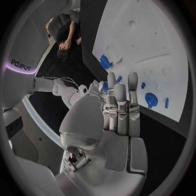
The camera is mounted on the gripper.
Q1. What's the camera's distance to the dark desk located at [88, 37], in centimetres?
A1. It's roughly 22.6 cm from the lens.

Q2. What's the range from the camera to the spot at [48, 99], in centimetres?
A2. Estimated at 94.6 cm.

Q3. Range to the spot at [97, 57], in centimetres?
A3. Maybe 30.5 cm.

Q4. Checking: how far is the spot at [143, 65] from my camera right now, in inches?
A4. I'd estimate 4.9 in.

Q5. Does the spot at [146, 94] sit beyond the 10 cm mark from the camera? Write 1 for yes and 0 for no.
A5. 1

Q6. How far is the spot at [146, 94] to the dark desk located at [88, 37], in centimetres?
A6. The distance is about 36.0 cm.

